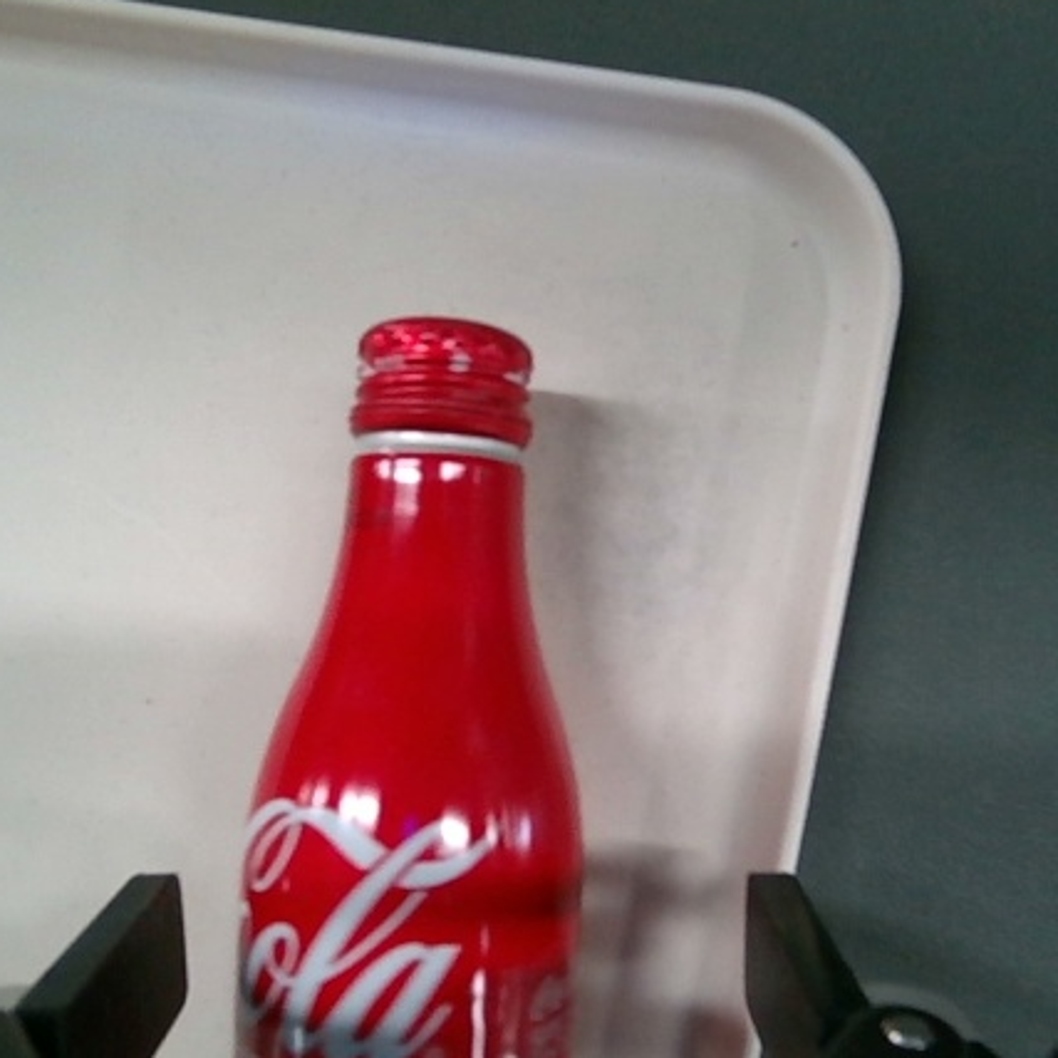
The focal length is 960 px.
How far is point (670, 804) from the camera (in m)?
0.182
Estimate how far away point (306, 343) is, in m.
0.193
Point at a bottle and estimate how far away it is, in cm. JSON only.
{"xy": [412, 841], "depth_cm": 13.2}
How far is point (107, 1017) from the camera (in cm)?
11.5
